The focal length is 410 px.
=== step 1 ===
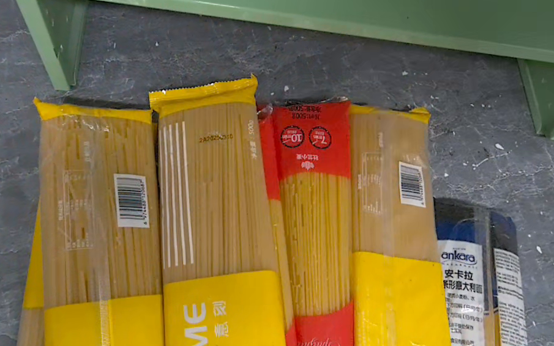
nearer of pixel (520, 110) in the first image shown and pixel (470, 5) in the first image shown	pixel (470, 5) in the first image shown
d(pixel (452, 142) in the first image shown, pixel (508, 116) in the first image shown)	0.084 m
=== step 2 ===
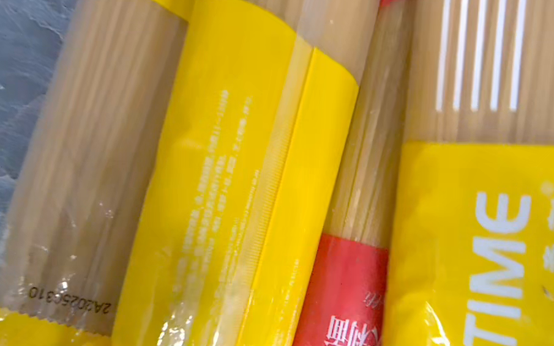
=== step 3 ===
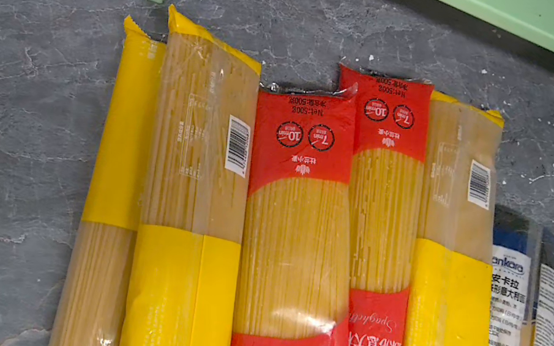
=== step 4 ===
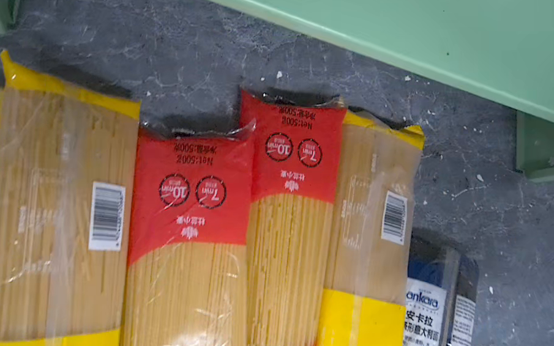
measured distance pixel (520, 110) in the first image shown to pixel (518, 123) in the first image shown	0.017 m
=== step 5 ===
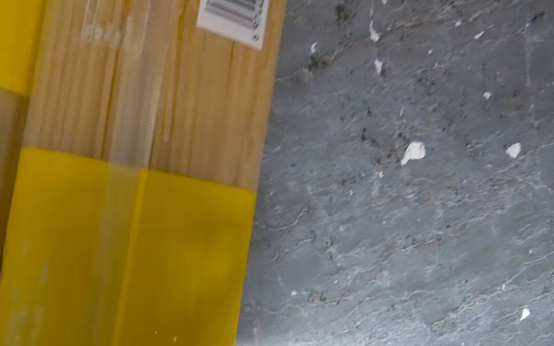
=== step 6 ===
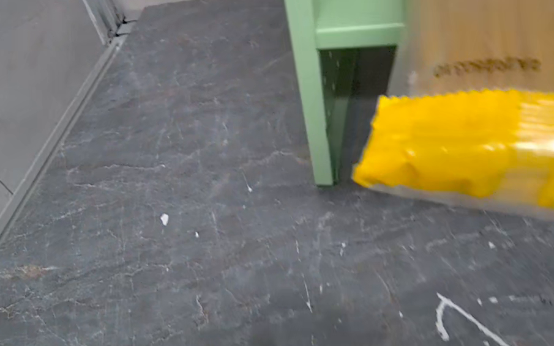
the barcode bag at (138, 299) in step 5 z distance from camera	0.125 m
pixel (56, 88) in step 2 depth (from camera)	0.134 m
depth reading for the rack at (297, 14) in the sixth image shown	0.207 m
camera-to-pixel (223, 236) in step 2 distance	0.128 m
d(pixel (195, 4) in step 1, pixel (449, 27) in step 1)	0.184 m
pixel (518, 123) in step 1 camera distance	0.480 m
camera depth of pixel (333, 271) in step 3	0.295 m
